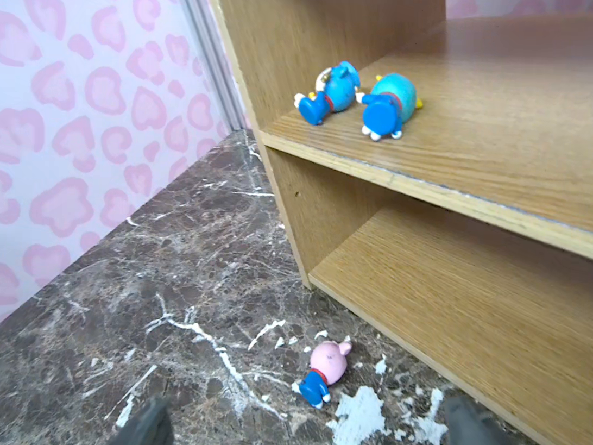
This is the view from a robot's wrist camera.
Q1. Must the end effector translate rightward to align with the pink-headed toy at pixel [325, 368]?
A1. Yes

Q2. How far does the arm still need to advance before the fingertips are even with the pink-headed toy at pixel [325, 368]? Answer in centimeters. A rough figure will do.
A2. Approx. 14 cm

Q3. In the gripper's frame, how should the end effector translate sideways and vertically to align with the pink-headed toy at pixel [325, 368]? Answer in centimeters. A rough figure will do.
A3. 1 cm to the right, then 14 cm down

